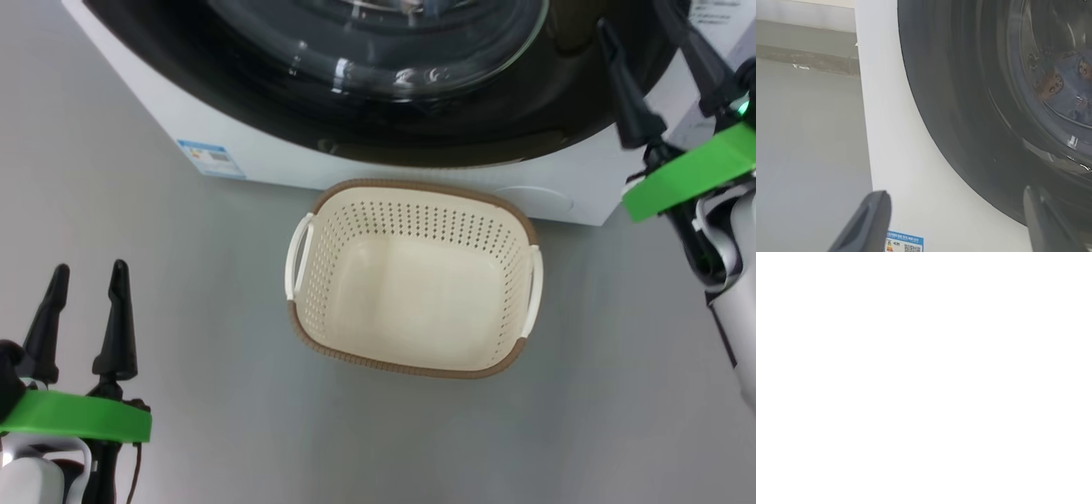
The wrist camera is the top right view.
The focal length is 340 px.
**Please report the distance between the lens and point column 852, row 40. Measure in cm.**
123 cm

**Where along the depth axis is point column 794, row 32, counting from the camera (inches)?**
50 in

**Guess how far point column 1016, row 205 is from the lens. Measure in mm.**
372 mm

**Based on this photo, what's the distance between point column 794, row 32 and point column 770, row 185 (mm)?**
681 mm

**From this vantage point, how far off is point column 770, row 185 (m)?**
0.80 m

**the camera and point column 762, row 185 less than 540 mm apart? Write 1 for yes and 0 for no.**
0

